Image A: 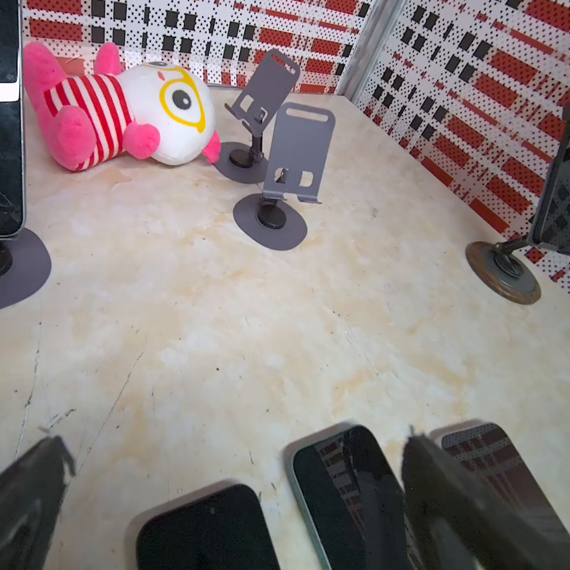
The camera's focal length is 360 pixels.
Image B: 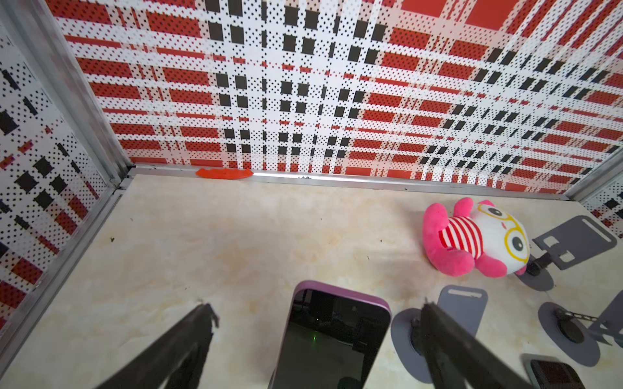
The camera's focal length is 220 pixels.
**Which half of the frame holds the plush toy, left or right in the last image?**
right

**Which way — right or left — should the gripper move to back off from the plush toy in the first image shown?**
right

